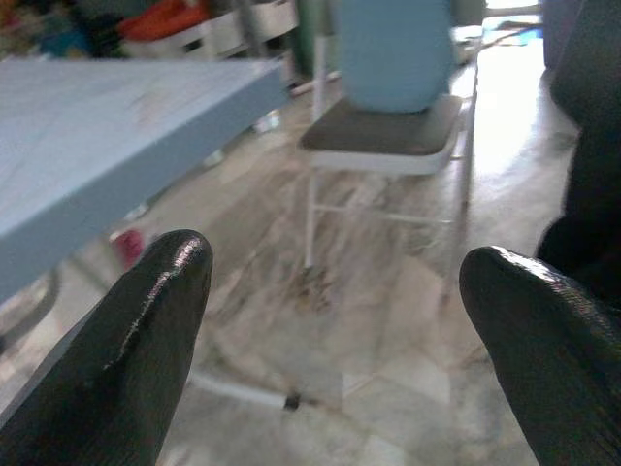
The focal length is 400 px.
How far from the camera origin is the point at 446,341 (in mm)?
945

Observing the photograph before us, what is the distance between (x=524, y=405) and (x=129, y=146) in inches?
14.07

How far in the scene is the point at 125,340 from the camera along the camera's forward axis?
0.062 meters

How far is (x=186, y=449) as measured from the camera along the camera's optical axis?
2.900ft

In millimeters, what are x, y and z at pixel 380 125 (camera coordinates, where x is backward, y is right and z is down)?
(-954, 157, -250)

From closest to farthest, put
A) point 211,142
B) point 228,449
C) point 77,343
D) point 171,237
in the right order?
point 77,343
point 171,237
point 211,142
point 228,449

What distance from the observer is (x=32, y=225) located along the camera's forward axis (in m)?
0.282

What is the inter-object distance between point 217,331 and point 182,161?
82.3 centimetres

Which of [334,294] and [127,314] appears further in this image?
[334,294]

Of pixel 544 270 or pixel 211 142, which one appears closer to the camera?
pixel 544 270

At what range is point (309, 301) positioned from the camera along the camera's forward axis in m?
1.114

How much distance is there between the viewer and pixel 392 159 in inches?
33.45

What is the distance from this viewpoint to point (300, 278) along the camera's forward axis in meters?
1.188

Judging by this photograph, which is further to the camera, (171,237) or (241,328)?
(241,328)

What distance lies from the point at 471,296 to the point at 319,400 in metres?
0.883

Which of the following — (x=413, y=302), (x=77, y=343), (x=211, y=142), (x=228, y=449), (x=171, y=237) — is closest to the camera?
(x=77, y=343)

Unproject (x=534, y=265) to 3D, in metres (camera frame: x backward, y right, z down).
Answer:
(-0.084, 0.046, 0.007)

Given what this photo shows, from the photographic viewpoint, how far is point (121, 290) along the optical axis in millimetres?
73

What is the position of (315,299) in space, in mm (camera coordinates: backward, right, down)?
(-1115, 2, 193)

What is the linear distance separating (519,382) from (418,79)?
0.954 m

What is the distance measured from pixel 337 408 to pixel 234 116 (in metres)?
0.711

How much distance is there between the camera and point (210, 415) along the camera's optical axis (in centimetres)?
92.9

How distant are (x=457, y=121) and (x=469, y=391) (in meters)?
0.600
